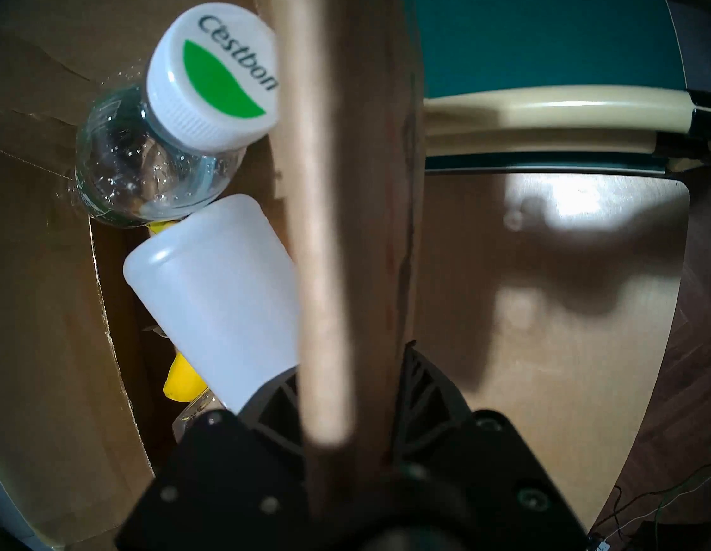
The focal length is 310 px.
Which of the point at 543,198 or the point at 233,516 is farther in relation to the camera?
the point at 543,198

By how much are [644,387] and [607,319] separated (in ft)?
0.382

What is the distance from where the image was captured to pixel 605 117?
0.201 metres

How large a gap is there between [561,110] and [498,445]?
263 millimetres

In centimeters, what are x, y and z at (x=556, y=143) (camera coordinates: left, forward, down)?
(-18.6, 25.8, -12.3)

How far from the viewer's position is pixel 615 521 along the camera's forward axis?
1001 mm

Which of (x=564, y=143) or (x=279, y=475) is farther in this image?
(x=564, y=143)

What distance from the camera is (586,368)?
389 mm

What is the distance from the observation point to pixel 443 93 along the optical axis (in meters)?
0.386

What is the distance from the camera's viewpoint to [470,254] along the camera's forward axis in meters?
0.445

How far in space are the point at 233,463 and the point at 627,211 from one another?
1.543 ft

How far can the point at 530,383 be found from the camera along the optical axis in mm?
436

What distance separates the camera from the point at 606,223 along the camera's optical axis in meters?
0.348

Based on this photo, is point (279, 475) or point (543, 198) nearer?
point (279, 475)

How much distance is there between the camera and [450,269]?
464 millimetres

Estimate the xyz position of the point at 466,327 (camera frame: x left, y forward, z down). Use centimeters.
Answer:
(-17.4, 47.1, 8.2)

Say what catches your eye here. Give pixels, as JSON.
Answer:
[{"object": "water bottle", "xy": [169, 135]}, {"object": "white bottle", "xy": [217, 306]}]

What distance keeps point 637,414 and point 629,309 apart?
16.2 centimetres
